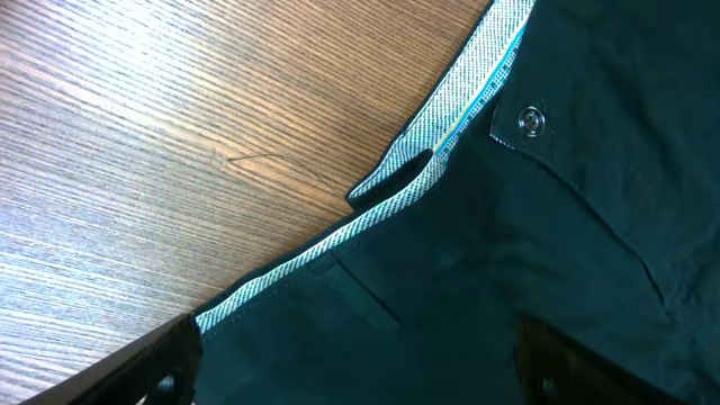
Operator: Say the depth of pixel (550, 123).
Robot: ~19.0 cm
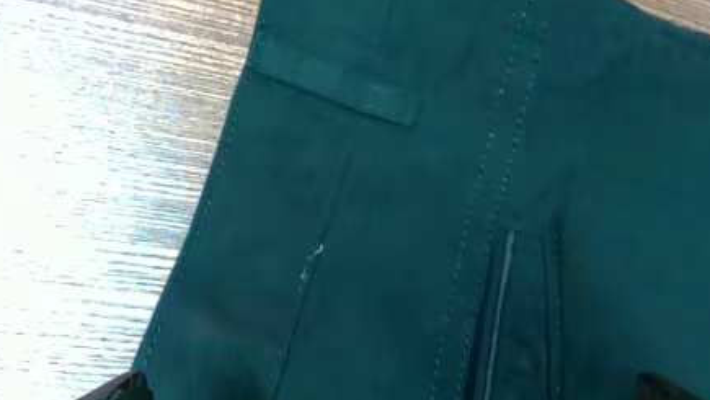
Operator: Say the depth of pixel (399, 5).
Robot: ~18.8 cm
